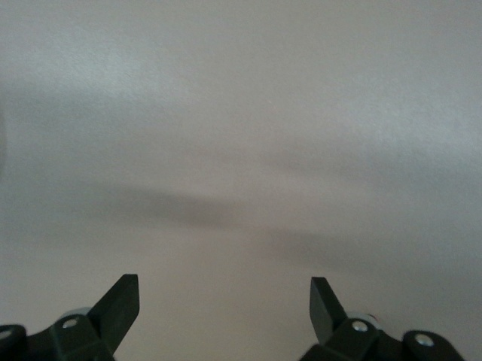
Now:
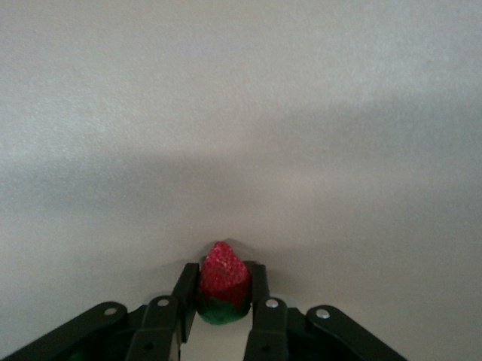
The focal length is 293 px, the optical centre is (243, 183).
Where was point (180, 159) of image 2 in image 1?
[371, 269]
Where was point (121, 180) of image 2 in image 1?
[336, 269]
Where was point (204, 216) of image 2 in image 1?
[370, 299]
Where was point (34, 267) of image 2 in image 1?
[265, 296]
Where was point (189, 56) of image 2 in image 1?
[400, 225]
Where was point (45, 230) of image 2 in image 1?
[282, 280]
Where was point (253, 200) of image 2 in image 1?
[397, 299]
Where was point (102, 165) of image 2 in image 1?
[331, 259]
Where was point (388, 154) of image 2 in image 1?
[471, 299]
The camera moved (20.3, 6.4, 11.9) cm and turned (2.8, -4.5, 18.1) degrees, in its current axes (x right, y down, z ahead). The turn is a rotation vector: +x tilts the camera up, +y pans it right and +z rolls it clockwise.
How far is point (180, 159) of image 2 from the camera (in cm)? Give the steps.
In image 1: (371, 269)
Lens distortion: small
Corrected for the turn = (371, 269) rotated by (-2.8, 4.5, -18.1) degrees = (425, 238)
Disparity in x = 425 - 180 = 245 px
Pixels from centre = 425 - 243 = 182 px
Depth = (focal length * move right - pixels from centre * move ahead) / disparity = (293 * 20.3 - 182 * 11.9) / 245 = (5947.9 - 2165.8) / 245 = 3782.1 / 245 = 15.4 cm
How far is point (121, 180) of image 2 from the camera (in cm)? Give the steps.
In image 1: (336, 269)
Lens distortion: small
Corrected for the turn = (336, 269) rotated by (-2.8, 4.5, -18.1) degrees = (389, 249)
Disparity in x = 389 - 121 = 268 px
Pixels from centre = 389 - 243 = 146 px
Depth = (focal length * move right - pixels from centre * move ahead) / disparity = (293 * 20.3 - 146 * 11.9) / 268 = (5947.9 - 1737.4) / 268 = 4210.5 / 268 = 15.7 cm
